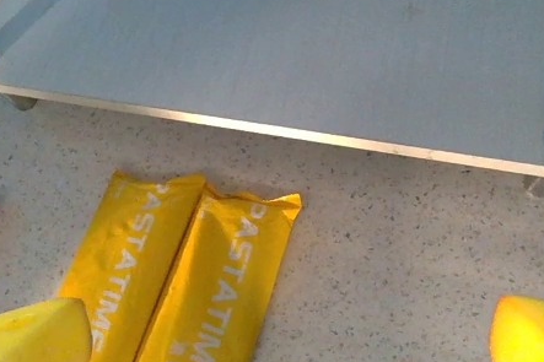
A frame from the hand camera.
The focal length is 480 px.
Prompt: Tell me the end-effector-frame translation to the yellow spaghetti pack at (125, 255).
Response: Left 114mm, down 152mm and forward 204mm

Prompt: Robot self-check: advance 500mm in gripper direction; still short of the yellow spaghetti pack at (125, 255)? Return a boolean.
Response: False

